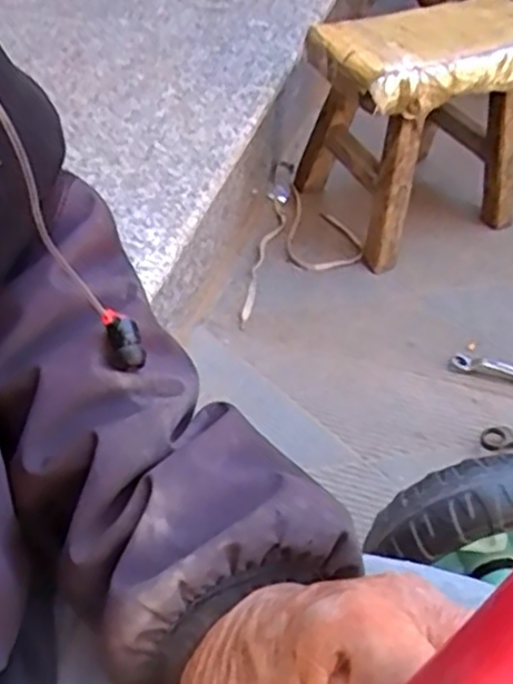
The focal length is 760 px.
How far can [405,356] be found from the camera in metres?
0.92

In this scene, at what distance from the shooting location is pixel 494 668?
0.505ft

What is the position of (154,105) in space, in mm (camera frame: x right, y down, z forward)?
(-124, -282, 961)

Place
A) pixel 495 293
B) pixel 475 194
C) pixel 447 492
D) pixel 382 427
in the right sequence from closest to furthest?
pixel 447 492
pixel 382 427
pixel 495 293
pixel 475 194

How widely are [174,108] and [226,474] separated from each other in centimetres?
77.1

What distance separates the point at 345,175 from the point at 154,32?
32.6 centimetres

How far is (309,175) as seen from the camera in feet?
3.71

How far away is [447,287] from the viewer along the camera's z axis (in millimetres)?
1036

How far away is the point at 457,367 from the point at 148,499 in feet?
2.30

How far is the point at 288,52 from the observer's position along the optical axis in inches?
42.17

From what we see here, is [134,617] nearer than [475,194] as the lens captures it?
Yes

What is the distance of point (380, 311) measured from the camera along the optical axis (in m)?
0.99

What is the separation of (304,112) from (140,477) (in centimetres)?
100.9

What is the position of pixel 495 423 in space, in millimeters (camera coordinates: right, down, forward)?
(264, 91, 841)

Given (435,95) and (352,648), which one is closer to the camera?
(352,648)

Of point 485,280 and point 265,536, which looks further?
point 485,280

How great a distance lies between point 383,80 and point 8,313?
2.220 feet

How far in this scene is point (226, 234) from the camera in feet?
3.37

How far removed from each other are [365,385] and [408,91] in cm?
33.2

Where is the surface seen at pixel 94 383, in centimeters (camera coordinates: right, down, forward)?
(-6.2, 1.6, 29.2)

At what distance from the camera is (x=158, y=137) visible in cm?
91.7

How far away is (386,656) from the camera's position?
198 millimetres

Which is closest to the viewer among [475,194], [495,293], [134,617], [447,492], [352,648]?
[352,648]
